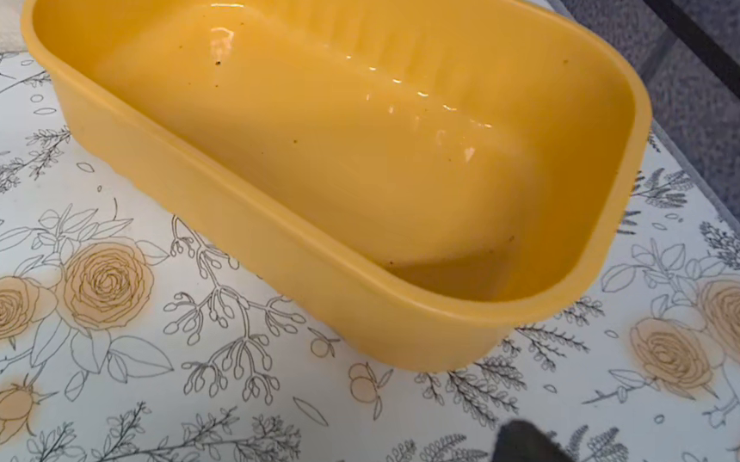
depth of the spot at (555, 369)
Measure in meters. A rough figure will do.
0.26 meters
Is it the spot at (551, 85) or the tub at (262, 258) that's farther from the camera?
The spot at (551, 85)
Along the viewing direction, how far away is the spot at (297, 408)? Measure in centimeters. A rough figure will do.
22 centimeters
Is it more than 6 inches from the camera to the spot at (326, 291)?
Yes
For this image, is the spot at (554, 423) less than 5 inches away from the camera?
No
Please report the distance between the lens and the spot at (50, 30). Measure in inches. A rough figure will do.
9 inches
